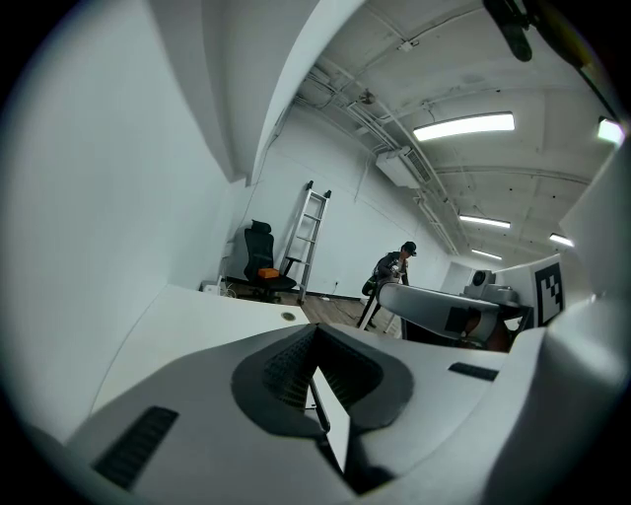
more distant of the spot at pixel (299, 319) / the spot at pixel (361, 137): the spot at pixel (361, 137)
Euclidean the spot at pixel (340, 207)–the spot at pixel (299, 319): 8 ft
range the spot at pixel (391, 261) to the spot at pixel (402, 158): 6 ft
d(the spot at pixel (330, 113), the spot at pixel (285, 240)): 8 ft
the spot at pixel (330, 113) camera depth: 7 ft
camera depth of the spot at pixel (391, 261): 7 ft
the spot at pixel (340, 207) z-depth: 9 ft
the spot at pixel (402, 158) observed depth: 7 ft
